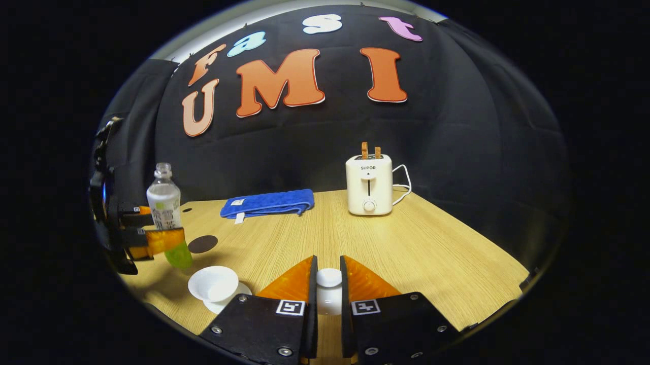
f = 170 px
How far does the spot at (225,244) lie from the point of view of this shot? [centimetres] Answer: 34.9 centimetres
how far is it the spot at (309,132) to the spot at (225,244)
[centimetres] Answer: 53.6 centimetres
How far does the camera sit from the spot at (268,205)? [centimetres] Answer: 55.9 centimetres
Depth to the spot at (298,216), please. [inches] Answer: 20.1 inches
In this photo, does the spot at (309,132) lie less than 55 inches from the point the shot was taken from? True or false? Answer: True
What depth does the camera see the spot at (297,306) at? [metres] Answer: 0.065 metres
